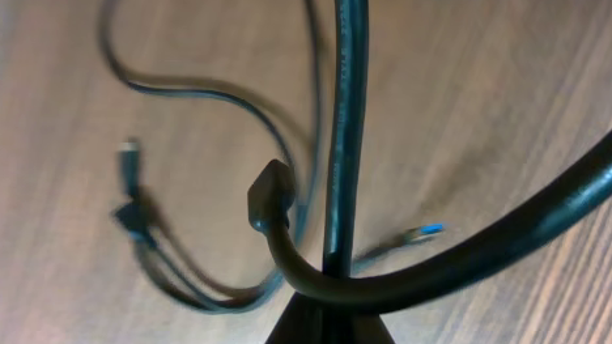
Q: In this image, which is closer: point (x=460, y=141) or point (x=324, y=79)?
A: Point (x=460, y=141)
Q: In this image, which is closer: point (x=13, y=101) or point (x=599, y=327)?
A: Point (x=599, y=327)
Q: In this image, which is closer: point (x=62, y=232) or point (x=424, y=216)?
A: Point (x=424, y=216)
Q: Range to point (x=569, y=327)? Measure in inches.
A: 8.3 inches
